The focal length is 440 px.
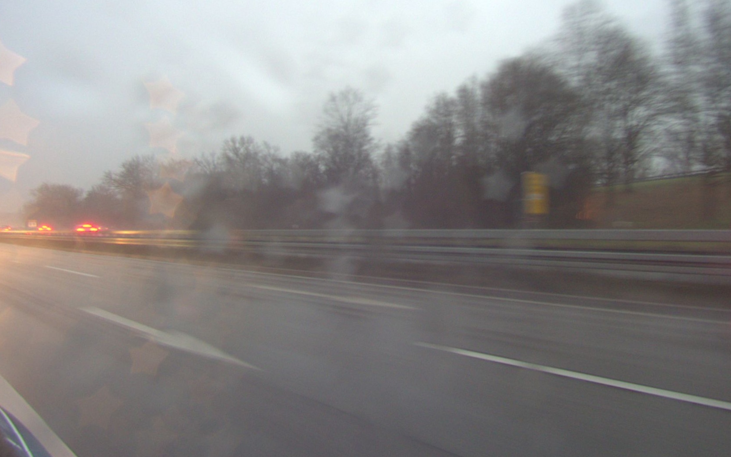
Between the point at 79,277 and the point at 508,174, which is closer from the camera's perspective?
the point at 79,277

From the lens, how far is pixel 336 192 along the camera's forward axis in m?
50.1

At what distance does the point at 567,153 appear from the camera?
94.2 ft

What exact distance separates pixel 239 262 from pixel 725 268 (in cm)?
1350

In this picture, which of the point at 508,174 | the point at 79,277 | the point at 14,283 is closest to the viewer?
the point at 14,283

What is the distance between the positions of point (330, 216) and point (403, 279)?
36.7 m

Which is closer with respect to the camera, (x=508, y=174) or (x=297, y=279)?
(x=297, y=279)

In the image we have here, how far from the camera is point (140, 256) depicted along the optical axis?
20662 millimetres

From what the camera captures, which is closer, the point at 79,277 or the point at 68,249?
the point at 79,277

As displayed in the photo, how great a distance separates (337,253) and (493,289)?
5177 millimetres

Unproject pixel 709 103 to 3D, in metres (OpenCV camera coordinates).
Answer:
(20.86, -7.39, 26.46)

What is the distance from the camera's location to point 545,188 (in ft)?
87.8

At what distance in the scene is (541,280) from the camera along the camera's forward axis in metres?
8.99

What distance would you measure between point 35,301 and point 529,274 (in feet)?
34.1

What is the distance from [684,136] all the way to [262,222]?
41.3 meters

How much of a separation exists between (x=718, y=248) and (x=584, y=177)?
26.8m

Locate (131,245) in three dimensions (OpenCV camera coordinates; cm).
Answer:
(-1239, 85, 2335)

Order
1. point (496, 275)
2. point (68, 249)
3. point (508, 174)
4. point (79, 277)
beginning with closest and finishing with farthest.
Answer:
point (496, 275)
point (79, 277)
point (68, 249)
point (508, 174)

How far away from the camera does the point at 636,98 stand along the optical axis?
4.64m

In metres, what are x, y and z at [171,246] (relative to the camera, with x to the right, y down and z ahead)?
(-8.76, 0.80, 19.97)

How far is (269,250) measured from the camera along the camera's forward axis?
15112mm

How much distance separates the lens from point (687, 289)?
4423 mm

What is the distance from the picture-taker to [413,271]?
465 inches
